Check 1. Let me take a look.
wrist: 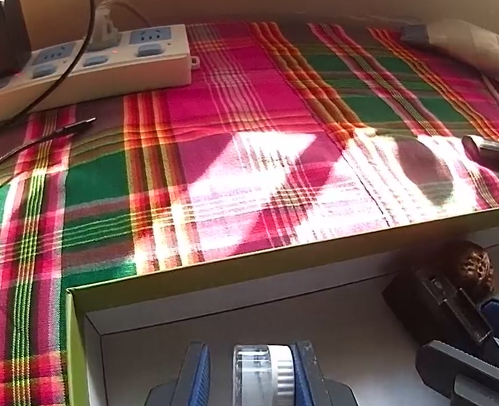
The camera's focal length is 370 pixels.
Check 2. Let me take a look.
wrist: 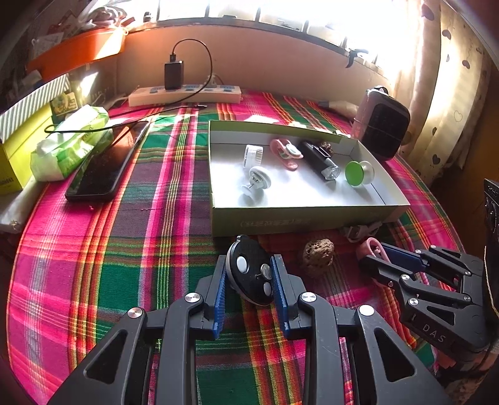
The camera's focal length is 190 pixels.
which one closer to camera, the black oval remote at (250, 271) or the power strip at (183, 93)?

The black oval remote is closer to the camera.

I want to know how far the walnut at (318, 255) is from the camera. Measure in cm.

13cm or so.

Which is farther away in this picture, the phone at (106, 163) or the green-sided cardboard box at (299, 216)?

I'd go with the phone.

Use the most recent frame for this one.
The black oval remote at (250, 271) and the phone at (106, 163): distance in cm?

The distance is about 21cm.

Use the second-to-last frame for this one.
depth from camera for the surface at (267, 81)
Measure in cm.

It's about 28cm away.

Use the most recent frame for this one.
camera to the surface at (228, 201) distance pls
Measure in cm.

Estimated at 18cm.

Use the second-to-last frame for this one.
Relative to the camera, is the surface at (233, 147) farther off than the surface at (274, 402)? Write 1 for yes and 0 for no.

1

